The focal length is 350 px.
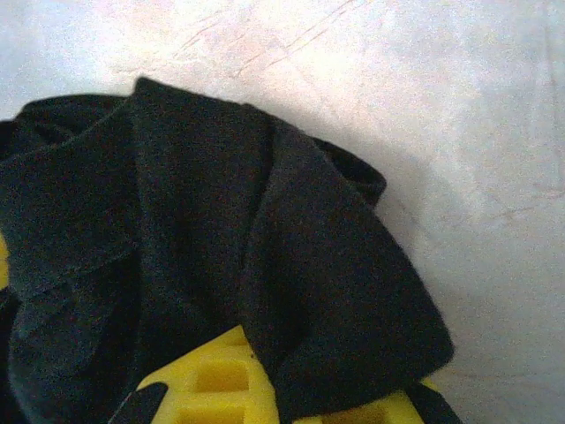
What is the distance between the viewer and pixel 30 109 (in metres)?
0.135

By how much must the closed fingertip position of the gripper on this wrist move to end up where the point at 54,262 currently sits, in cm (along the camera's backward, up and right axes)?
(-1.0, 2.0, -6.9)

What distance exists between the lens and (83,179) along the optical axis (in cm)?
10.2

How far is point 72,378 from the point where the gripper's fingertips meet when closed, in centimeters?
6.9

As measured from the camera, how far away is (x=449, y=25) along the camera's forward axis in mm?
67

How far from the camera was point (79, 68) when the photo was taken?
0.453 ft

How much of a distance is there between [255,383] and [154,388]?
1.8 cm

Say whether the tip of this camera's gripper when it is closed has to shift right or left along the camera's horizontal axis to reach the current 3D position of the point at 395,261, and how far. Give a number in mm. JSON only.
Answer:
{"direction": "right", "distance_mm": 19}

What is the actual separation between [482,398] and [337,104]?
0.243ft

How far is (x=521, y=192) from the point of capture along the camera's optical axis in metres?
0.066

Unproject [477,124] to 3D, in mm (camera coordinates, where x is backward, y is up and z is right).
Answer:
(-68, 17, 39)

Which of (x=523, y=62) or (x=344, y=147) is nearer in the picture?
(x=523, y=62)

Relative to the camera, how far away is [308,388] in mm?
60

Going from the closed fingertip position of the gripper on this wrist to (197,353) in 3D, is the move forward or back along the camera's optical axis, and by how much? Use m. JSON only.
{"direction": "back", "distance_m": 0.019}

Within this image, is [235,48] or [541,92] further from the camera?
[235,48]

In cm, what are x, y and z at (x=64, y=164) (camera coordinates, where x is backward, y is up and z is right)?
(-10.0, 1.4, -6.2)

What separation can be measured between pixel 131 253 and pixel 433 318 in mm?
87

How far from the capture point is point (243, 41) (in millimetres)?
94

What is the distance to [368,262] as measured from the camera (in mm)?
60

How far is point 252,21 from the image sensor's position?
0.299 ft

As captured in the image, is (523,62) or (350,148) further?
(350,148)

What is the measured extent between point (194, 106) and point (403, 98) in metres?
0.050

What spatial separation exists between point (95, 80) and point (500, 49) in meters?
0.134

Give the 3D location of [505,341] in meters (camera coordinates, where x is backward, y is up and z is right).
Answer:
(-0.072, -0.027, 0.047)

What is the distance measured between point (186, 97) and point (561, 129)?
0.264ft
